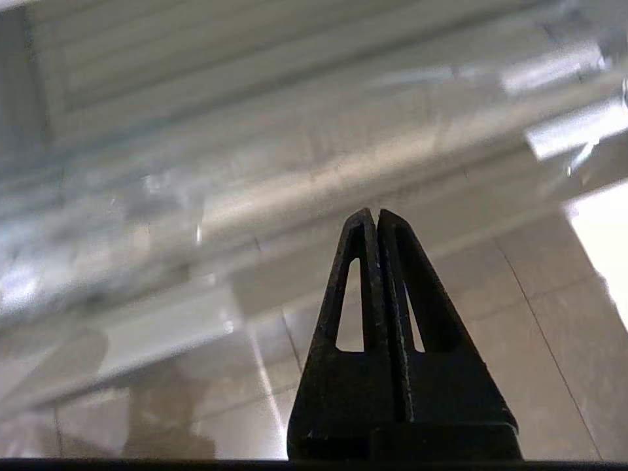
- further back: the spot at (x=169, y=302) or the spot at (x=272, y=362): spot at (x=272, y=362)
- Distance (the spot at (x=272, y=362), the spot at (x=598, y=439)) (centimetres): 79.9
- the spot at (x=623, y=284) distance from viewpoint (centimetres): 104.5
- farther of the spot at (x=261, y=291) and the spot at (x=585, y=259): spot at (x=585, y=259)
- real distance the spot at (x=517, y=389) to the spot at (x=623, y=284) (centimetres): 40.0
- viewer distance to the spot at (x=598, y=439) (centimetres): 94.9
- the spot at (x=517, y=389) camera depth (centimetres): 99.4
